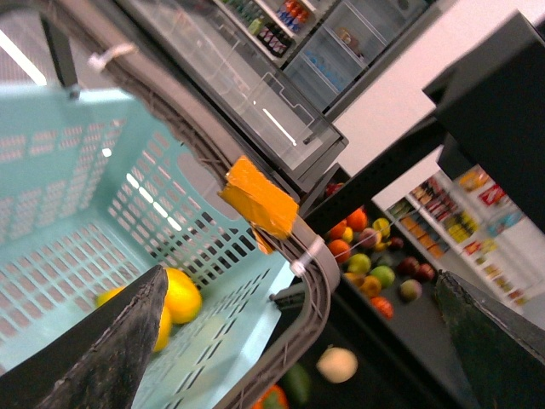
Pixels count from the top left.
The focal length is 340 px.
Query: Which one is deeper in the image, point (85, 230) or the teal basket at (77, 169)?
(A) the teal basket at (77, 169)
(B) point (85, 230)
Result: (B)
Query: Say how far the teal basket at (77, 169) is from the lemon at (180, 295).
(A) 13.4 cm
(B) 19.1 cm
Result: (B)
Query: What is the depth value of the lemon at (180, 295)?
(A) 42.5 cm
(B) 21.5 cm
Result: (A)
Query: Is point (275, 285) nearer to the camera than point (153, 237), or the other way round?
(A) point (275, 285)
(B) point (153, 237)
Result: (A)
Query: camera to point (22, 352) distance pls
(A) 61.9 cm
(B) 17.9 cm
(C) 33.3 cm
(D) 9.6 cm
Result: (C)
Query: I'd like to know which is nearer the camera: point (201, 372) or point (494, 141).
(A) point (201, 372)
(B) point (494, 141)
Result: (A)
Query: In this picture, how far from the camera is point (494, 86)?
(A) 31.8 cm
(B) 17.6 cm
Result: (A)
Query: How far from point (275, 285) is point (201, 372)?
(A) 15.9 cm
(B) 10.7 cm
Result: (B)
